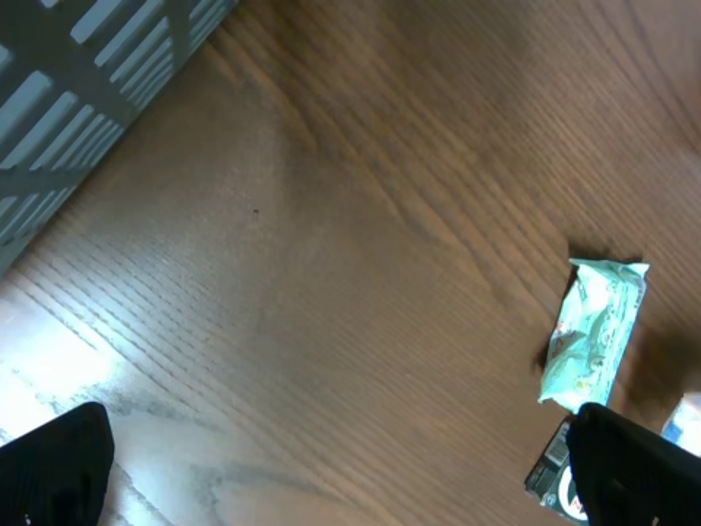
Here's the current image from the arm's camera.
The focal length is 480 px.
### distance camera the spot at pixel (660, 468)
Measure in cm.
7.0 cm

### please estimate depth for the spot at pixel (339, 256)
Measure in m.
0.312 m

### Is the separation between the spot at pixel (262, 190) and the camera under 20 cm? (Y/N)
N

